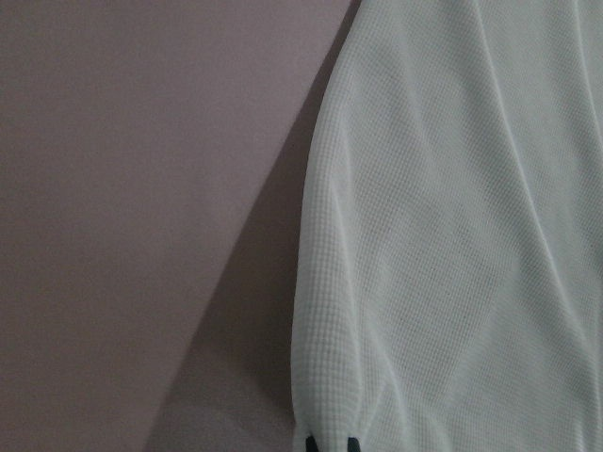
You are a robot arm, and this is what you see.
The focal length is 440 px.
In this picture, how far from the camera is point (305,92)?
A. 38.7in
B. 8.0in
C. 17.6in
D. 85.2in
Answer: B
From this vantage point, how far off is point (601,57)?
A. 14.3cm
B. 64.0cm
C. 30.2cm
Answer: C
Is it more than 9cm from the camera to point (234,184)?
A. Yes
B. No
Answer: A
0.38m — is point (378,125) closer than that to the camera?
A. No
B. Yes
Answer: B
